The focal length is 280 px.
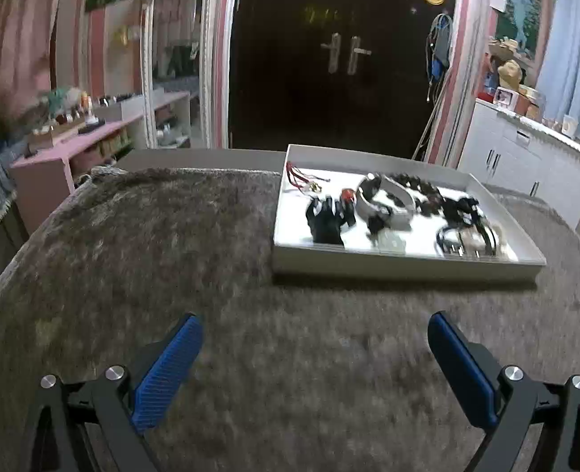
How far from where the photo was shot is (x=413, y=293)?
23.0cm

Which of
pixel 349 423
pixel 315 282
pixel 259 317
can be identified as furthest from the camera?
pixel 315 282

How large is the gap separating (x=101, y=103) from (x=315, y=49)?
52.50 inches

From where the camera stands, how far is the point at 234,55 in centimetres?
149.3

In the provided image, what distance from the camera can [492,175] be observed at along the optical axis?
3.899 ft

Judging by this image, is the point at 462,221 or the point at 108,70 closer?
the point at 462,221

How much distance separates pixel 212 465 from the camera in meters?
0.112

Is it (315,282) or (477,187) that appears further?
(477,187)

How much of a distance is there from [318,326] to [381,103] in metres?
1.832

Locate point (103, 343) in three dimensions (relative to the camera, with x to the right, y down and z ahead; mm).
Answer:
(-145, 81, 164)

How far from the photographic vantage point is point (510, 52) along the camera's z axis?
0.982m

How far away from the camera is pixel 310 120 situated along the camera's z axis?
1.754 meters

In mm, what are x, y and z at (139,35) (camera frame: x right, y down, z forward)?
(-900, -1146, 1093)

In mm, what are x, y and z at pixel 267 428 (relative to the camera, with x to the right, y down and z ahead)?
(-16, 114, 135)

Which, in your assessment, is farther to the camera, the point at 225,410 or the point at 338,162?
the point at 338,162

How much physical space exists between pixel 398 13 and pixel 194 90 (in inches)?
64.48

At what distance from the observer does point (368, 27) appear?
133.9 centimetres

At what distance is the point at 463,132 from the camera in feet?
4.644

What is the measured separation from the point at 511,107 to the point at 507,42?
20.32 inches

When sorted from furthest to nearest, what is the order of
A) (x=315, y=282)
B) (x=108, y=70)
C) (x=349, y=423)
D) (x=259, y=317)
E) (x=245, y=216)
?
1. (x=108, y=70)
2. (x=245, y=216)
3. (x=315, y=282)
4. (x=259, y=317)
5. (x=349, y=423)

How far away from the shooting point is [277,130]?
1805 millimetres

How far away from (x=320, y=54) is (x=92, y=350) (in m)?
1.843

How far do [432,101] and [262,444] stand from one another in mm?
2067
